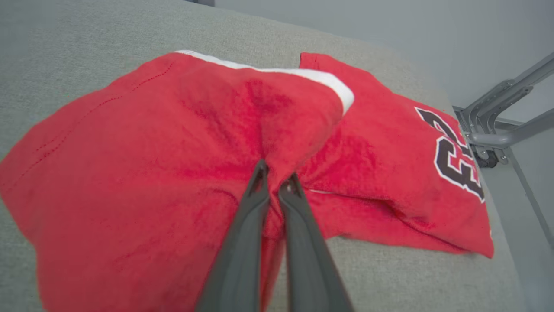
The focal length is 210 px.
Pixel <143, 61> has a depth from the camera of 204 millimetres.
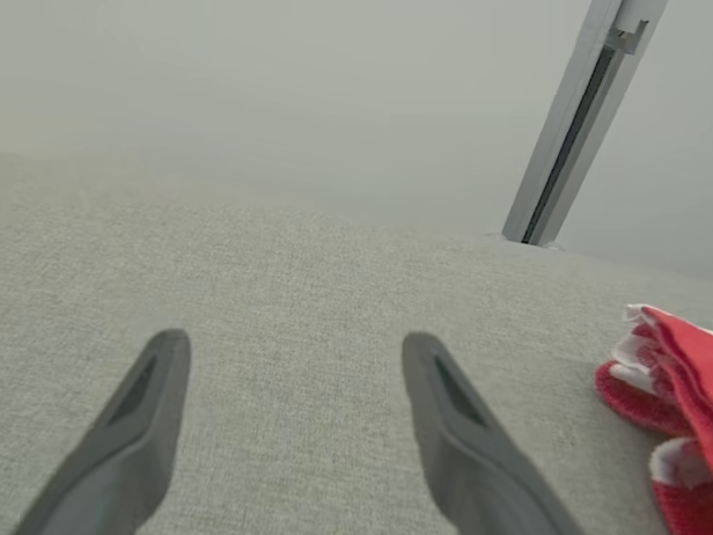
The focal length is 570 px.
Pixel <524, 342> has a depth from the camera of 289 millimetres.
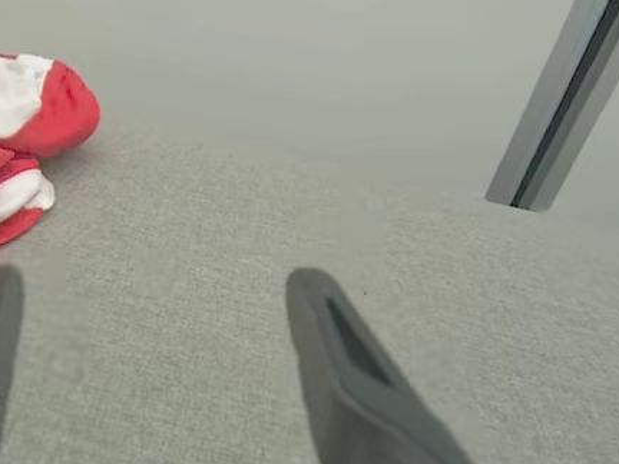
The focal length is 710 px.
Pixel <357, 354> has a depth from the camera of 90 millimetres.
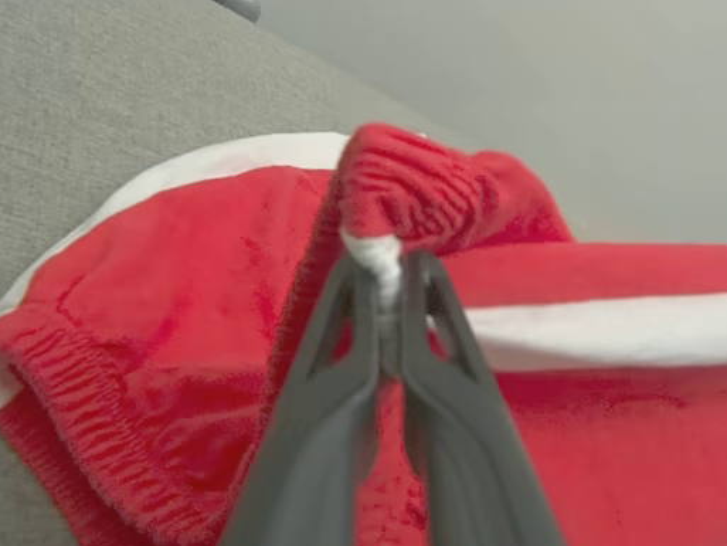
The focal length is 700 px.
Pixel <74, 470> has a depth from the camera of 180 millimetres.
